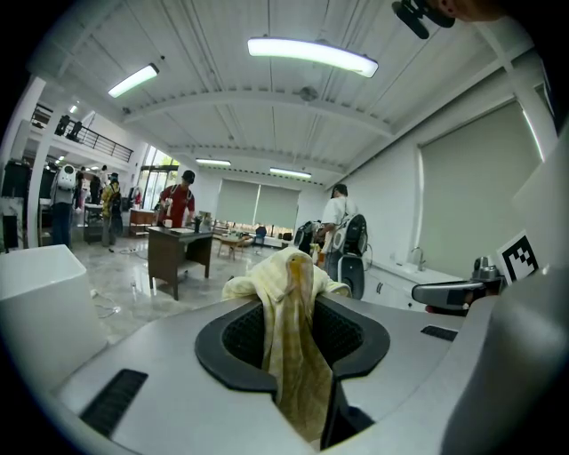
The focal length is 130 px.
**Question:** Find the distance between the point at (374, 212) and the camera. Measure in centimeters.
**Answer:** That's 218.6 centimeters.

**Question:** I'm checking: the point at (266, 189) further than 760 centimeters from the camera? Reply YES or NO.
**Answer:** NO.

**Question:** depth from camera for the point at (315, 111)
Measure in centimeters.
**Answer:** Depth: 147.5 centimeters.

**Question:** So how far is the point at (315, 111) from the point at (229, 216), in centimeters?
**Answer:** Best guess: 381.7 centimeters.

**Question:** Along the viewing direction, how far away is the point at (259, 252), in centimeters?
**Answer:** Looks like 396.0 centimeters.

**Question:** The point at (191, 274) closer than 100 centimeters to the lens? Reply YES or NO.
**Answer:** NO.

